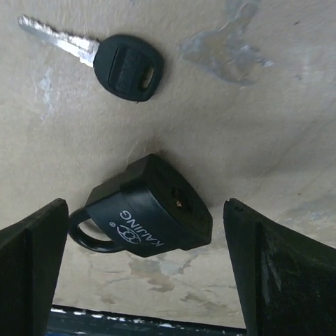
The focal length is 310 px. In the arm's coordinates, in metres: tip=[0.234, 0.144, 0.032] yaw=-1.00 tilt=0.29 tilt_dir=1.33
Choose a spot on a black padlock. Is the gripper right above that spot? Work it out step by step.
Black padlock: pixel (143, 213)
Where the gripper would land: (145, 204)
Error right in the picture: about 0.000 m
Error up in the picture: about -0.004 m
Picture right, in the arm's axes = (cos(yaw), sin(yaw)) = (cos(-1.00), sin(-1.00)) = (0.540, -0.841)
Picture up, in the arm's axes = (-sin(yaw), cos(yaw)) = (0.841, 0.540)
Move = error right * picture right + error up * picture up = 0.000 * (0.540, -0.841) + (-0.004) * (0.841, 0.540) = (-0.003, -0.002) m
Target = tip + move = (0.234, 0.144) + (-0.003, -0.002) = (0.231, 0.142) m
Distance to move = sqrt((-0.003)^2 + (-0.002)^2) = 0.004 m
Lined up (within 0.02 m)? 0.004 < 0.02, so yes
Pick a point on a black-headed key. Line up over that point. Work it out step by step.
Black-headed key: pixel (127, 66)
Where the gripper would land: (145, 204)
Error right in the picture: about -0.011 m
Error up in the picture: about 0.061 m
Picture right, in the arm's axes = (cos(yaw), sin(yaw)) = (cos(-1.00), sin(-1.00)) = (0.540, -0.841)
Picture up, in the arm's axes = (-sin(yaw), cos(yaw)) = (0.841, 0.540)
Move = error right * picture right + error up * picture up = -0.011 * (0.540, -0.841) + 0.061 * (0.841, 0.540) = (0.045, 0.042) m
Target = tip + move = (0.234, 0.144) + (0.045, 0.042) = (0.279, 0.186) m
Distance to move = sqrt(0.045^2 + 0.042^2) = 0.062 m
Already lined up (within 0.02 m)? 0.062 >= 0.02, so no
